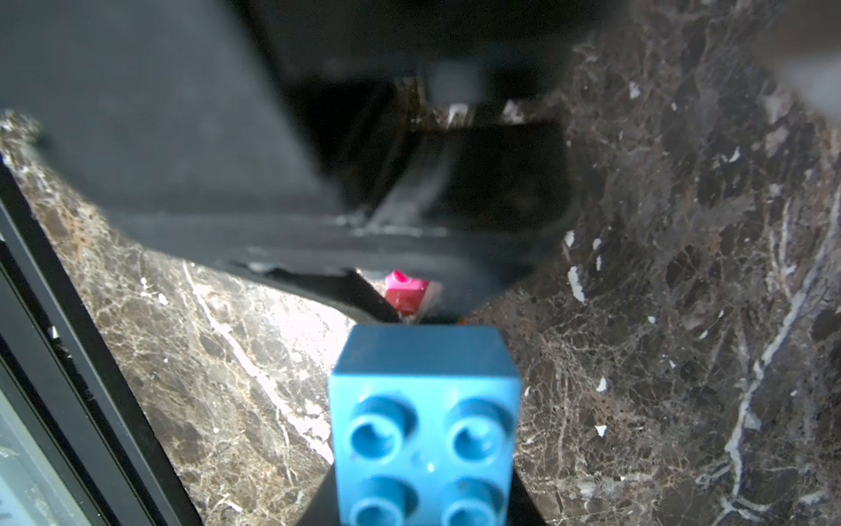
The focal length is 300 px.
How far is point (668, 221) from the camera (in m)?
0.14
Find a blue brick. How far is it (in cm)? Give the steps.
Location: (423, 387)
Opposite edges: (331, 425), (517, 425)
Size in pixels = 517 − 331 = 186 px
Actual size ≈ 3.3 cm
Depth = focal length × actual size / size in pixels = 300 × 3.3 / 186 = 5.3 cm
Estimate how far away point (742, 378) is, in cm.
15.8
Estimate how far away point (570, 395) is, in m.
0.16
